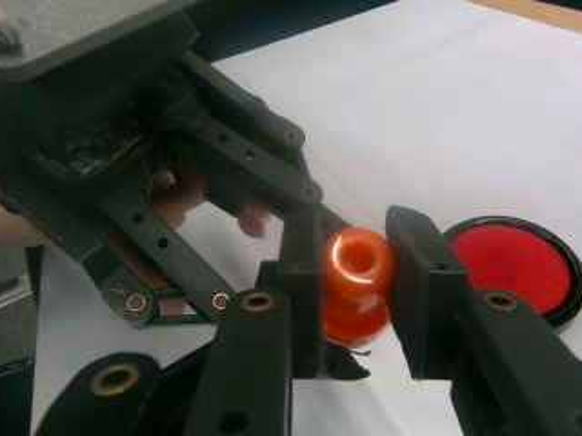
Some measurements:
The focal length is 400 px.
The surface at x=528, y=260 — depth in centimeters?
Around 18.0 centimeters
Can you see whether the surface at x=297, y=164 or the orange stamp at x=355, y=282 is farther from the camera?
The surface at x=297, y=164
Which is farther away in this picture, the surface at x=539, y=138 or the surface at x=0, y=287?
The surface at x=0, y=287
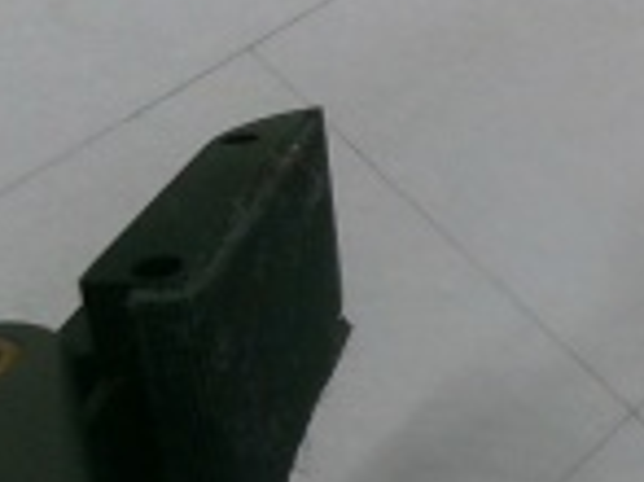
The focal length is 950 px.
The surface at x=532, y=282 — depth in centimeters?
Around 14.1 centimeters
Can you see whether the surface at x=111, y=146 or the surface at x=567, y=361 is farther from the camera?
The surface at x=111, y=146
Which is farther away in this picture, the surface at x=383, y=251 or the surface at x=85, y=41?
The surface at x=85, y=41
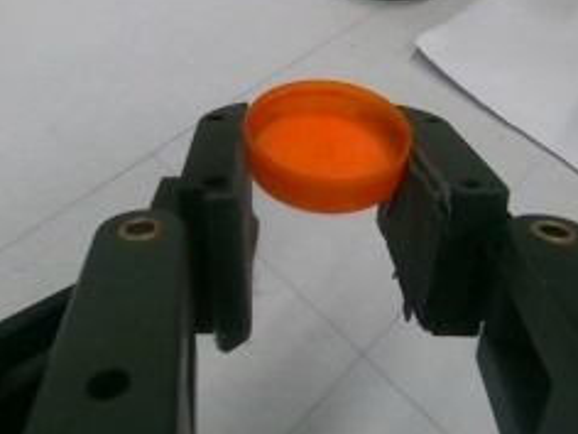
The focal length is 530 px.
The surface at x=153, y=177 — depth in centimeters?
Around 16.6 centimeters
Can you see whether the surface at x=449, y=293 or the surface at x=388, y=351 is farther from the camera?
The surface at x=388, y=351
Which is farther away in this picture, the surface at x=20, y=337 or the surface at x=393, y=293?
The surface at x=393, y=293
